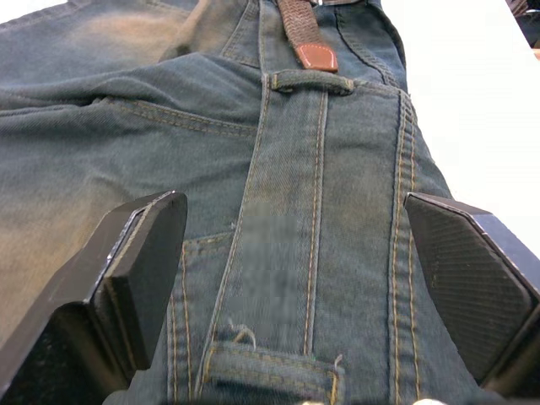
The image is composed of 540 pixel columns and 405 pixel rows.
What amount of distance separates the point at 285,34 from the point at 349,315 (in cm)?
20.1

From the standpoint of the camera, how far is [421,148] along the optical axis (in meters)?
0.186

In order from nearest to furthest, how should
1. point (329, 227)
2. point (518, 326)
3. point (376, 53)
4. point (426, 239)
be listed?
1. point (518, 326)
2. point (426, 239)
3. point (329, 227)
4. point (376, 53)

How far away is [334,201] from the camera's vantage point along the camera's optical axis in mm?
169

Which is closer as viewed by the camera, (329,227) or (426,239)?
(426,239)

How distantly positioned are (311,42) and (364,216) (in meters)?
0.135

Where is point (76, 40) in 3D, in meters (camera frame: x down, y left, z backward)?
(-0.123, 0.147, -0.249)

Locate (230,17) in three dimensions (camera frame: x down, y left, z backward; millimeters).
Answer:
(-145, 31, -260)

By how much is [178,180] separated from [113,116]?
0.060m

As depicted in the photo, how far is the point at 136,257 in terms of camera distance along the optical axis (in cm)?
6.4

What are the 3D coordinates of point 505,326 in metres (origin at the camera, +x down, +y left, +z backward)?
(0.025, -0.046, -0.064)

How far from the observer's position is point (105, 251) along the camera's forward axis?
2.46 inches

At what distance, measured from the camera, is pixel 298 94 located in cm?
20.6

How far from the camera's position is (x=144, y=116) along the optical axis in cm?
19.8

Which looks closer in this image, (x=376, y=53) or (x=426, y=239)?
(x=426, y=239)

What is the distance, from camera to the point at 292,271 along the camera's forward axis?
15.0 cm

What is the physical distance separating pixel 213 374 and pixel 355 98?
0.559ft

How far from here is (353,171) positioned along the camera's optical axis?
0.583ft

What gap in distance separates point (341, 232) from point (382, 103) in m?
0.092

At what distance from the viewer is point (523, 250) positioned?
64mm

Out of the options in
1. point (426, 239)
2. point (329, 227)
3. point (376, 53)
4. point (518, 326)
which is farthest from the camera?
point (376, 53)

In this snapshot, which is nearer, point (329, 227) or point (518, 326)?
point (518, 326)

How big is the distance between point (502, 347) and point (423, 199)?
1.63 inches
